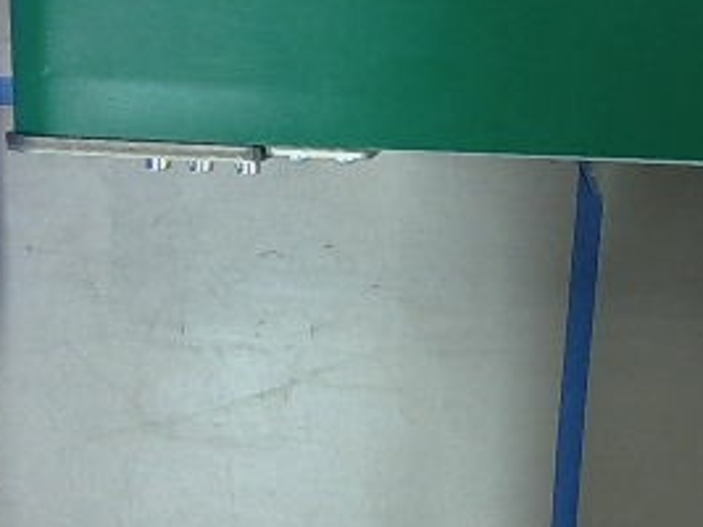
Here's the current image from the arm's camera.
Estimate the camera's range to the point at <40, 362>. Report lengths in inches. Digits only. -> 19.1
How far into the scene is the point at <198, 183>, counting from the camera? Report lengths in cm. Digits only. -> 46.4
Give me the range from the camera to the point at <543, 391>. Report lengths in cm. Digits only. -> 46.3
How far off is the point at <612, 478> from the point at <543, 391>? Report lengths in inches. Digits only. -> 1.7
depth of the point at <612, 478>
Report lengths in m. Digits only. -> 0.466
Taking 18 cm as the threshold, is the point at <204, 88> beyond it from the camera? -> Yes.
